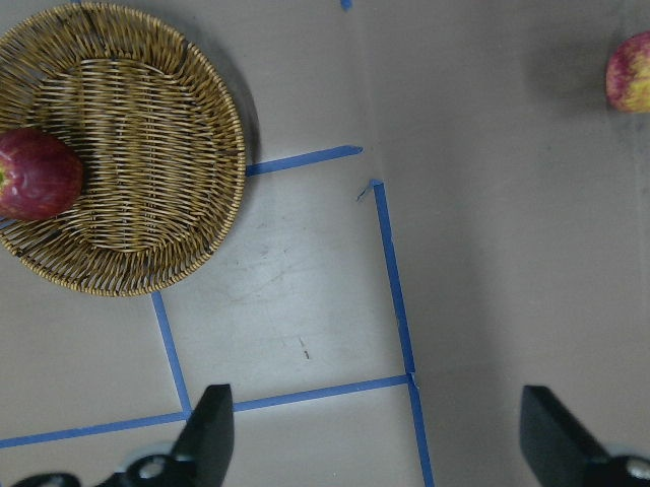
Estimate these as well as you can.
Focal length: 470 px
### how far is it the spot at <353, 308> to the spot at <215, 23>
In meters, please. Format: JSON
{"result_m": 0.293}

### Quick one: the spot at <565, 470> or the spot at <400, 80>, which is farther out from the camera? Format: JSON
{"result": "spot at <400, 80>"}

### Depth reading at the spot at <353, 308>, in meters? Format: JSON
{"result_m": 0.464}

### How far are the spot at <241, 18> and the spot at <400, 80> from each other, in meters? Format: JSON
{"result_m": 0.152}

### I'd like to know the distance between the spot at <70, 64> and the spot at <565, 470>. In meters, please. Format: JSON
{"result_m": 0.472}

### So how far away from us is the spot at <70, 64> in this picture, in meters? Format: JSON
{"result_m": 0.419}

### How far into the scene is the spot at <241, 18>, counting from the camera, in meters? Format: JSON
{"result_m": 0.417}

